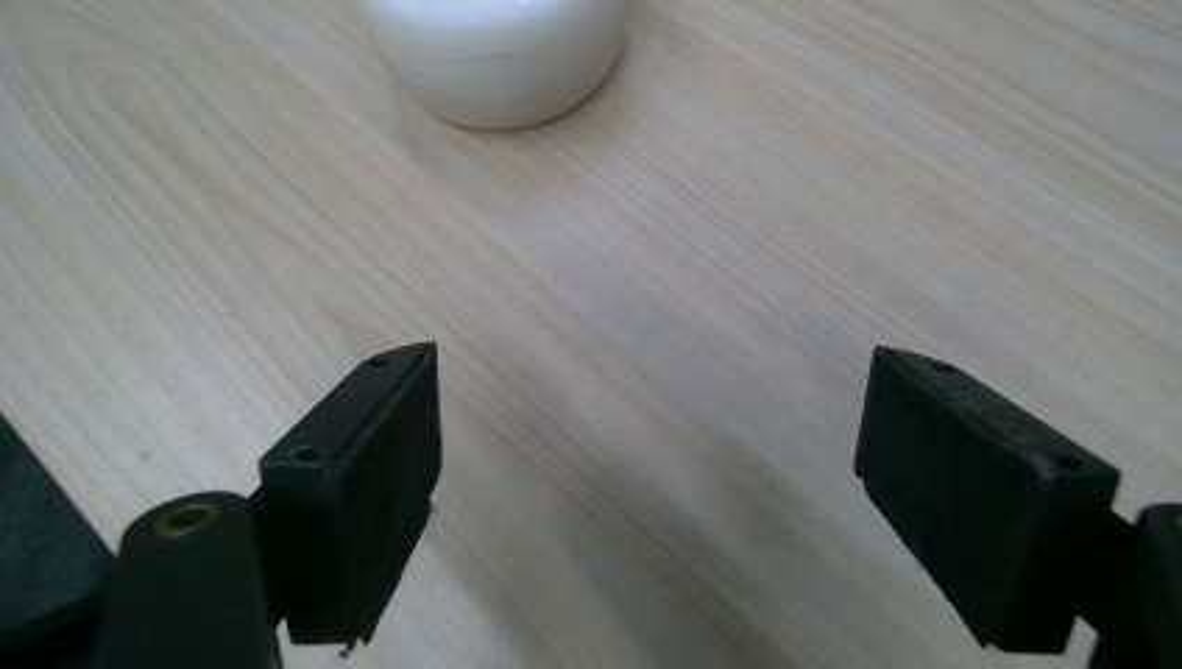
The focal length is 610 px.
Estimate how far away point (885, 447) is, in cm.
8.9
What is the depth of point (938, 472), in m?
0.078
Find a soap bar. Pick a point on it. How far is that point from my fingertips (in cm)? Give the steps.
Where the fingertips would meet: at (637, 369), depth ≈ 11.2 cm
Soap bar: at (497, 48), depth ≈ 12.9 cm
Forward = object depth - fingertip depth = 12.9 - 11.2 = 1.7 cm
Right of the fingertips ≈ -2.9 cm
Down from the fingertips ≈ -6.8 cm
Straight-line distance = sqrt(forward^2 + right^2 + down^2) = sqrt(1.7^2 + (-2.9)^2 + (-6.8)^2) = 7.6 cm
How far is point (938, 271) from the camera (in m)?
0.142
